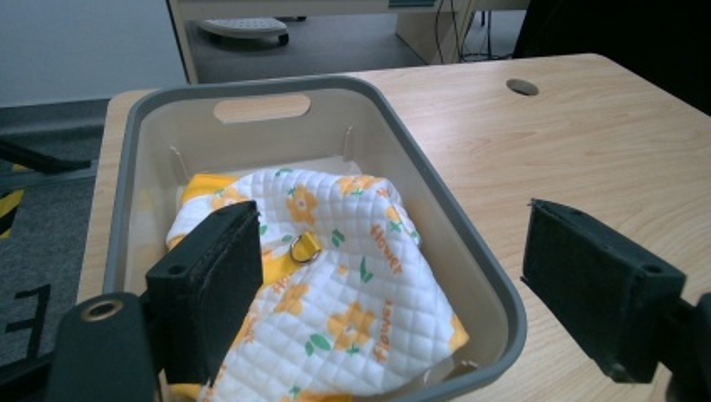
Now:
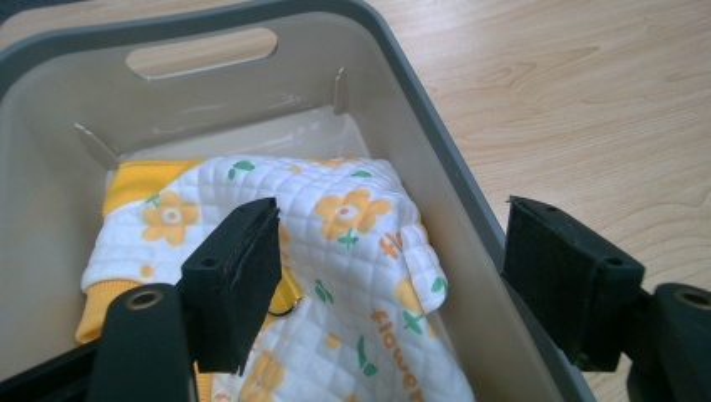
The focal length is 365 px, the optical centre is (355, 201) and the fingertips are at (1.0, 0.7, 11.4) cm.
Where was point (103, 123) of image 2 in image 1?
[188, 148]
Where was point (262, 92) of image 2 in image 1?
[295, 140]
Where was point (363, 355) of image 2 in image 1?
[363, 271]
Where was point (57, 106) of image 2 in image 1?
[166, 132]
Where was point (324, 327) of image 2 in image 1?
[337, 264]
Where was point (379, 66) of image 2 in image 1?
[377, 120]
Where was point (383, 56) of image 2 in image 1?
[381, 116]
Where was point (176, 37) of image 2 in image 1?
[250, 95]
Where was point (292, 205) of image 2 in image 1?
[320, 183]
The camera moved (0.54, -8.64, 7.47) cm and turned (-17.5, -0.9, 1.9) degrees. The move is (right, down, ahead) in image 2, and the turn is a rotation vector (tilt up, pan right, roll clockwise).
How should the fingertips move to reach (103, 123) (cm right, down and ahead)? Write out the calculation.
Match in image 1: (188, 148)
Lens distortion: small
Corrected for the turn = (188, 148) rotated by (17.5, 0.9, -1.9) degrees = (176, 32)
Shift in y = 32 - 123 = -91 px
Pixels from centre = 32 - 201 = -169 px
Depth = (focal length * move down - pixels from centre * move ahead) / shift = (365 * (-8.64) - (-169) * 7.47) / (-91) = (-3153.6 - (-1262.43)) / (-91) = -1891.17 / (-91) = 20.8 cm
Right of the camera ≈ -14.6 cm
Down from the camera ≈ -4.5 cm
Offset = (right, down, depth) - fingertips = (-14.6, -4.5, 20.8) - (1.0, 0.7, 11.4) = (-15.6, -5.2, 9.4) cm
Is that point where the fingertips would close? no
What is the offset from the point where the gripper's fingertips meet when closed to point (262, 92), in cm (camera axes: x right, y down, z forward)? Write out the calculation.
Match in image 1: (295, 140)
Lens distortion: small
Corrected for the turn = (295, 140) rotated by (17.5, 0.9, -1.9) degrees = (291, 18)
Shift in y = 18 - 92 = -74 px
Pixels from centre = 18 - 201 = -183 px
Depth = (focal length * move down - pixels from centre * move ahead) / shift = (365 * (-8.64) - (-183) * 7.47) / (-74) = (-3153.6 - (-1367.01)) / (-74) = -1786.59 / (-74) = 24.1 cm
Right of the camera = (x - centre x) * depth / focal length = (262 - 355) * 24.1 / 365 = -6.1 cm
Down from the camera = (y - centre y) * depth / focal length = (92 - 201) * 24.1 / 365 = -7.2 cm
Offset = (right, down, depth) - fingertips = (-6.1, -7.2, 24.1) - (1.0, 0.7, 11.4) = (-7.1, -7.9, 12.7) cm
Is that point where the fingertips would close? no
